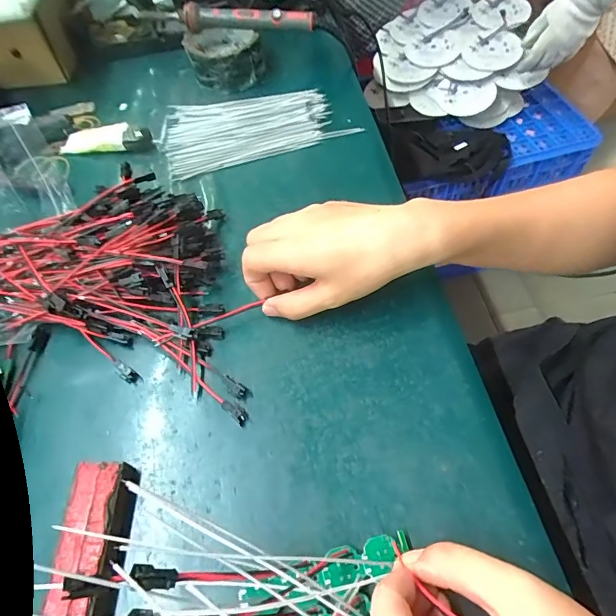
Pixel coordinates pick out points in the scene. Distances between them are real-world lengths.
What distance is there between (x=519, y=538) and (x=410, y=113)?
2.825ft

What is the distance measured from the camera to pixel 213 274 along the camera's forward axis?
13.89 inches

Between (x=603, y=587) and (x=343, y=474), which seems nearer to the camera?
(x=343, y=474)

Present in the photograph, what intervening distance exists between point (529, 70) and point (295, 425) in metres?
0.88

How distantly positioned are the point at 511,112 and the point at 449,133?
0.656 feet

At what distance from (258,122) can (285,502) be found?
1.155ft

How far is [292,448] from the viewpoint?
27.6 cm

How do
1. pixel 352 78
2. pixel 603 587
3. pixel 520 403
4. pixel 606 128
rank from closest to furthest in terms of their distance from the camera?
pixel 603 587 → pixel 520 403 → pixel 352 78 → pixel 606 128

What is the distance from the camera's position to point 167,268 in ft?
1.07

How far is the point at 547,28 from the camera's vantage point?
2.473 ft

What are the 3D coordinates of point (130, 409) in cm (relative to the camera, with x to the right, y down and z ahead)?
(-12.2, 7.0, 29.7)

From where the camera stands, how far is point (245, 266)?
30.9cm

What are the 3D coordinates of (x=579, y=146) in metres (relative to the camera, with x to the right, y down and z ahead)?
(0.579, -0.344, 0.926)

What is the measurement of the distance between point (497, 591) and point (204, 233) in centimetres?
30.6

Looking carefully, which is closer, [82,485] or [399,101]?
[82,485]

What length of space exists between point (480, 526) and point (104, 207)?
1.144 ft

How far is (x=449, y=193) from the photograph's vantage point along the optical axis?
2.870 feet

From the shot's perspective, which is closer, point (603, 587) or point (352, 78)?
point (603, 587)

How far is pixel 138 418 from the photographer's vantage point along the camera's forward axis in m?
0.29

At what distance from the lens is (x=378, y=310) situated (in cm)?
32.4

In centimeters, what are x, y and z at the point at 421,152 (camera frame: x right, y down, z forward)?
(21.7, -29.7, 83.1)

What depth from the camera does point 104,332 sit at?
32.0 cm

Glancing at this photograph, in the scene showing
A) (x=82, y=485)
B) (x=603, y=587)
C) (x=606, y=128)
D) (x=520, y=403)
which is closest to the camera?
(x=82, y=485)
